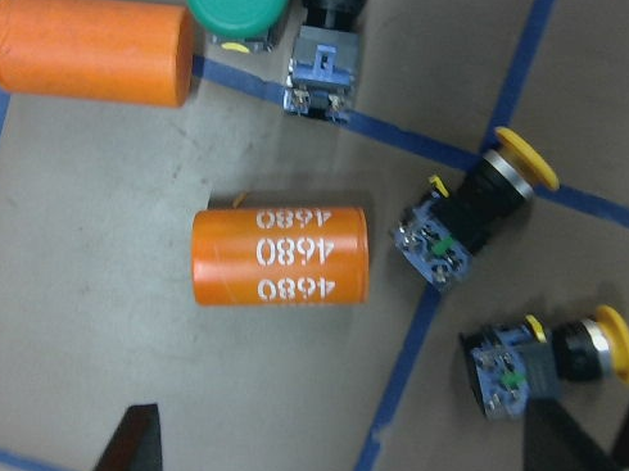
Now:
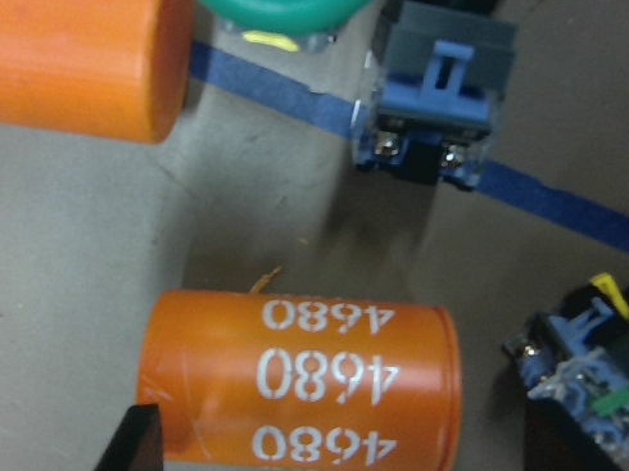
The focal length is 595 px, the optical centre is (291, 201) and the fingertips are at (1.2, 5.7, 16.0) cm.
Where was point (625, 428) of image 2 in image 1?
[453, 262]
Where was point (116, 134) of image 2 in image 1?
[157, 101]
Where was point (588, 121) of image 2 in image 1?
[419, 90]
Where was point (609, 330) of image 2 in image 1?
[438, 206]
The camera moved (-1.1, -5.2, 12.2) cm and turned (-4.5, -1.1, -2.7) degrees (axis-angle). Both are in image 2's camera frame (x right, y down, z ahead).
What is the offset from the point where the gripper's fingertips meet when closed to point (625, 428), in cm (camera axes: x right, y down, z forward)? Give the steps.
Same point in image 1: (453, 262)
Lens distortion: small
Without the rotation = (453, 262) rotated by (4.5, 1.1, 2.7) degrees = (462, 223)
Parallax in y = 223 - 428 = -205 px
Pixels from centre = 223 - 201 = 22 px
Depth = (focal length * move down - pixels from centre * move ahead) / parallax = (595 * (-5.2) - 22 * 12.2) / (-205) = (-3094 - 268.4) / (-205) = -3362.4 / (-205) = 16.4 cm
Right of the camera = (x - centre x) * depth / focal length = (625 - 291) * 16.4 / 595 = 9.2 cm
Down from the camera = (y - centre y) * depth / focal length = (428 - 201) * 16.4 / 595 = 6.3 cm
From the fingertips = (right, down, depth) - fingertips = (9.2, 6.3, 16.4) - (1.2, 5.7, 16.0) = (8.0, 0.6, 0.4) cm
If I closed now, would that point be between the fingertips? no
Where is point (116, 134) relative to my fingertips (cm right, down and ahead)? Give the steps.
Same point in image 1: (157, 101)
Lens distortion: small
Without the rotation = (157, 101) rotated by (4.5, 1.1, 2.7) degrees = (173, 47)
Parallax in y = 47 - 134 = -87 px
Pixels from centre = 47 - 201 = -154 px
Depth = (focal length * move down - pixels from centre * move ahead) / parallax = (595 * (-5.2) - (-154) * 12.2) / (-87) = (-3094 - (-1878.8)) / (-87) = -1215.2 / (-87) = 14.0 cm
Right of the camera = (x - centre x) * depth / focal length = (116 - 291) * 14.0 / 595 = -4.1 cm
Down from the camera = (y - centre y) * depth / focal length = (134 - 201) * 14.0 / 595 = -1.6 cm
From the fingertips = (right, down, depth) - fingertips = (-4.1, -1.6, 14.0) - (1.2, 5.7, 16.0) = (-5.3, -7.3, -2.0) cm
If I closed now, would that point be between the fingertips? no
